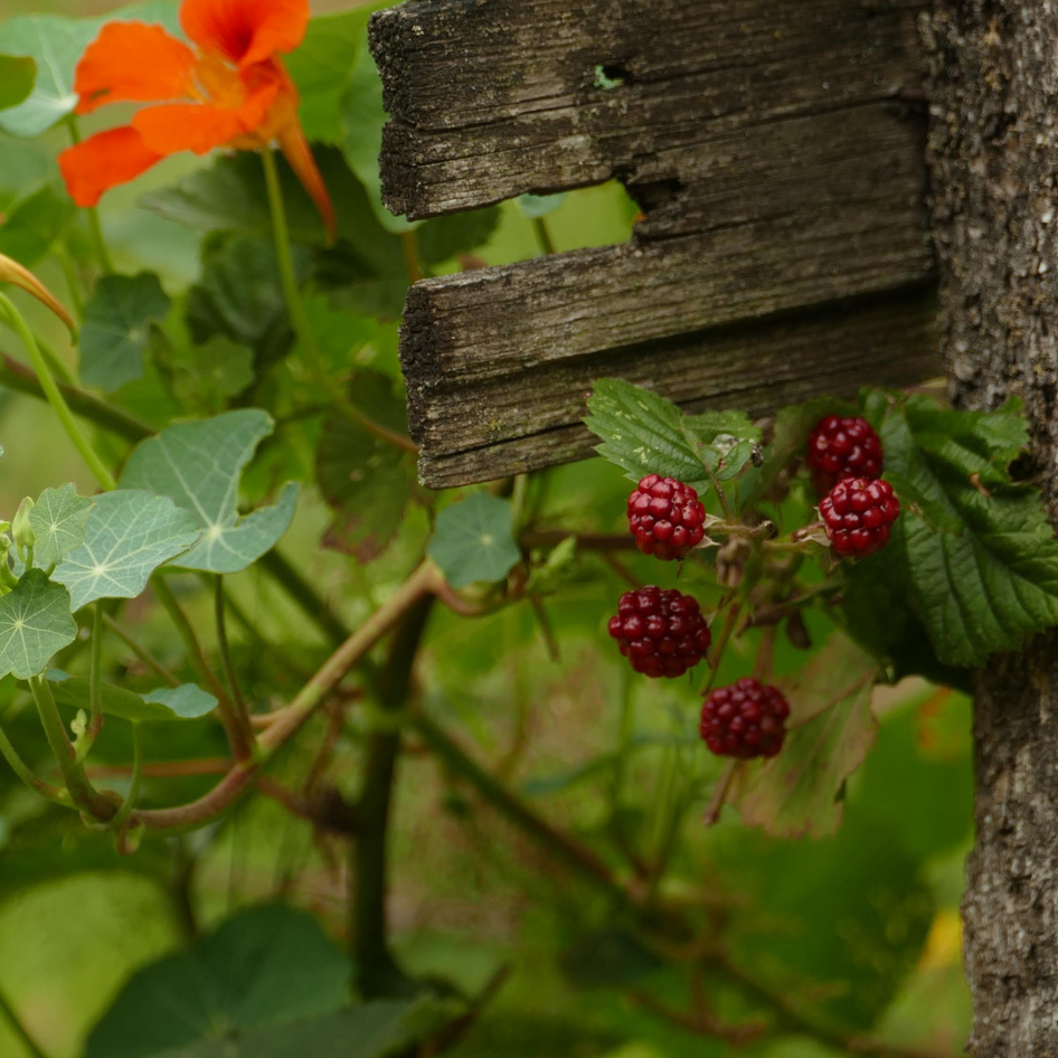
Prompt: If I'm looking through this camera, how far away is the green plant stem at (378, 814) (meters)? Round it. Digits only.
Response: 0.64

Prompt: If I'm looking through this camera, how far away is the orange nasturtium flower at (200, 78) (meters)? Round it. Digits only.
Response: 0.50

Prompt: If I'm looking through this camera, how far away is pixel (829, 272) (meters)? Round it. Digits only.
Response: 0.49

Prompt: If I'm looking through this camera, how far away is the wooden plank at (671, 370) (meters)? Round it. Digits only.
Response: 0.49

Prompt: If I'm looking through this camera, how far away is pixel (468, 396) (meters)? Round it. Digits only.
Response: 0.47

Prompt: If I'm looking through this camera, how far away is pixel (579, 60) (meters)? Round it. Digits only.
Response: 0.47

